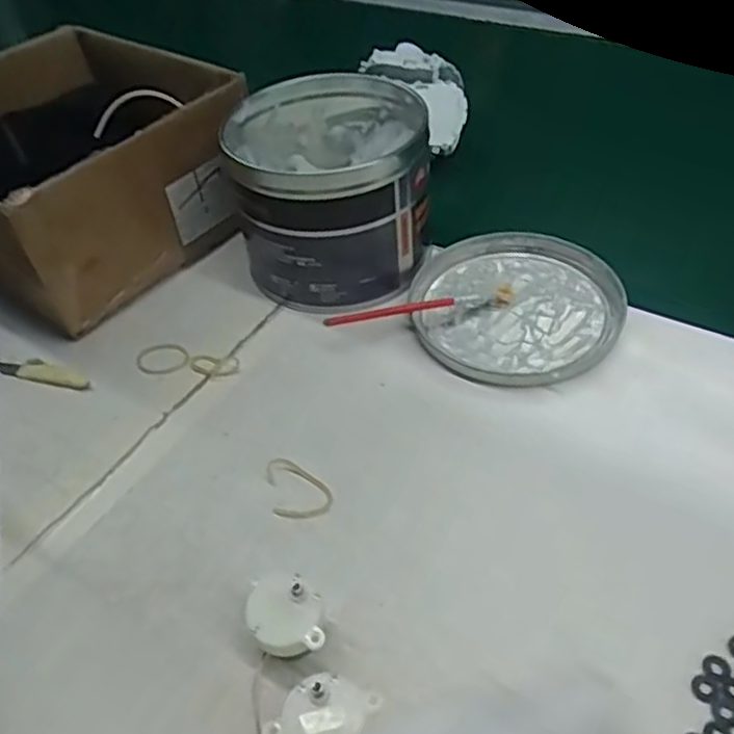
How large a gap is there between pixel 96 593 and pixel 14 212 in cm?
21.1

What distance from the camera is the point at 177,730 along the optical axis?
285 millimetres

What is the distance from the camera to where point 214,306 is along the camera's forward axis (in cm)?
47.0

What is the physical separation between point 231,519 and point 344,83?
27.4cm

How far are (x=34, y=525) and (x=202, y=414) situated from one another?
0.339ft

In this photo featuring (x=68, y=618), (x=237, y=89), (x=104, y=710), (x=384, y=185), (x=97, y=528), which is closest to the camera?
(x=104, y=710)

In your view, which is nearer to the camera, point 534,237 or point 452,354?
point 452,354

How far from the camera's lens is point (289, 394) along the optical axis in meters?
0.403

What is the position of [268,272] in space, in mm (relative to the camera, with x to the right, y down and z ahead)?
(-64, -62, 456)

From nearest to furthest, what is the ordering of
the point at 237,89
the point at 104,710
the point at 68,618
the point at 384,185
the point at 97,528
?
the point at 104,710, the point at 68,618, the point at 97,528, the point at 384,185, the point at 237,89

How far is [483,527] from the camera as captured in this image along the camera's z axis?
1.112 feet

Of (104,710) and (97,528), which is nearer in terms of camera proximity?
(104,710)

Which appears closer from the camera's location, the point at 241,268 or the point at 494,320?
the point at 494,320

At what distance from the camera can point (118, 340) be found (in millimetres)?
452

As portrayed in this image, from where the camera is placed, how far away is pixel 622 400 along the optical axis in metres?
0.387

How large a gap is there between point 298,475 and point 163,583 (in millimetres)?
84

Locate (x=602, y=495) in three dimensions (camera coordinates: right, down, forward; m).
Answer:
(0.118, 0.065, 0.349)

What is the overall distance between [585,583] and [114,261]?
0.340 meters

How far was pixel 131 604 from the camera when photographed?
322 mm

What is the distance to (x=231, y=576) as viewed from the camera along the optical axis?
0.329 meters

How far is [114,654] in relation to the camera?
12.06 inches

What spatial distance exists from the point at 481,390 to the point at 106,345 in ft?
0.795

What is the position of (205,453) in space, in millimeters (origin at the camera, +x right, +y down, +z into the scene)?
(-89, 48, 382)
